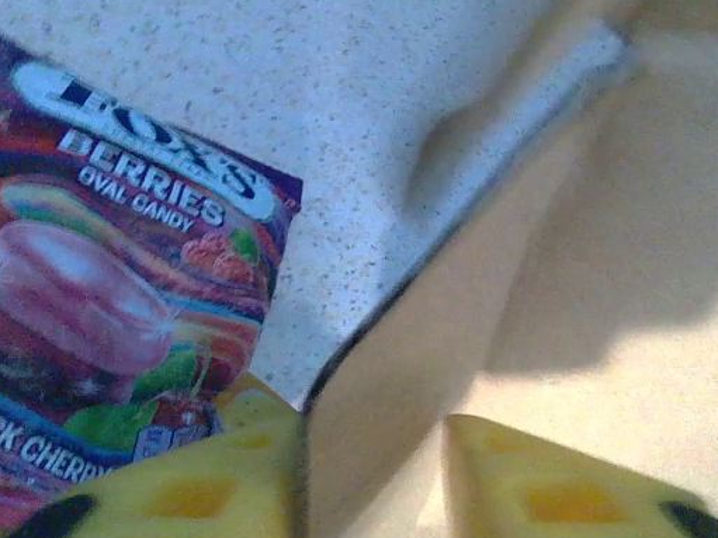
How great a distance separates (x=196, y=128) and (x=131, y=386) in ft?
0.45

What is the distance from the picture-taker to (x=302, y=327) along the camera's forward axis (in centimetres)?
23.5

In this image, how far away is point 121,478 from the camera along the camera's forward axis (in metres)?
0.07

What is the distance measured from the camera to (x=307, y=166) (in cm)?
26.7

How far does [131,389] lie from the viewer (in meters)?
0.14

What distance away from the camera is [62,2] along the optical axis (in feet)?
0.77

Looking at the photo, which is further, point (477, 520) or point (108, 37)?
point (108, 37)

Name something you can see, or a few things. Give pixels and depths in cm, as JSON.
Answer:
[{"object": "purple berry candy packet", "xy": [89, 301], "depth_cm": 14.4}]

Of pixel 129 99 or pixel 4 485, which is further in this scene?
pixel 129 99

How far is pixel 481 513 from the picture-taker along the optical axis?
67 millimetres

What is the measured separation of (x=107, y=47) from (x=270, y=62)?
0.258 ft

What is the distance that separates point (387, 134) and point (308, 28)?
0.247 ft

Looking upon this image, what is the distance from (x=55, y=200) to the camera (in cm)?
14.9

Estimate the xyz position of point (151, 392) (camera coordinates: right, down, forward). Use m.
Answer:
(-0.054, 0.032, 0.145)

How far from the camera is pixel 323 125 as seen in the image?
28.3 cm

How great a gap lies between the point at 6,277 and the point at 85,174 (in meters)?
0.04

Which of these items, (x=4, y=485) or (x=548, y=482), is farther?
(x=4, y=485)

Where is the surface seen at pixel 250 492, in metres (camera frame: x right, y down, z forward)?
(-0.013, 0.027, 0.067)
